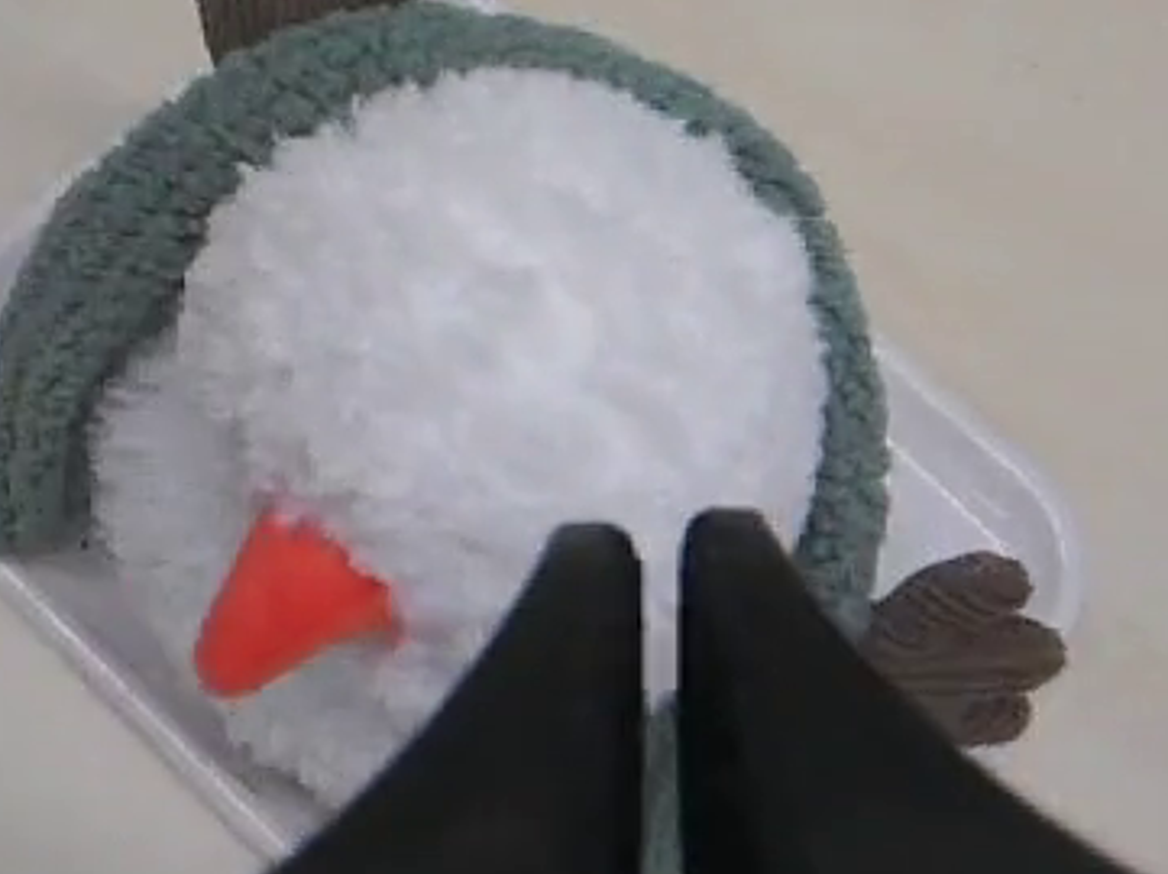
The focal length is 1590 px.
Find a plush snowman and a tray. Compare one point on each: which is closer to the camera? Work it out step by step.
Plush snowman: pixel (438, 286), depth ≈ 22.0 cm
Tray: pixel (969, 490), depth ≈ 42.3 cm
Compare the depths: 22.0 < 42.3
Answer: plush snowman
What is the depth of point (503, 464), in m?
0.22
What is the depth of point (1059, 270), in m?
0.45
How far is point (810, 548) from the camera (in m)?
0.26
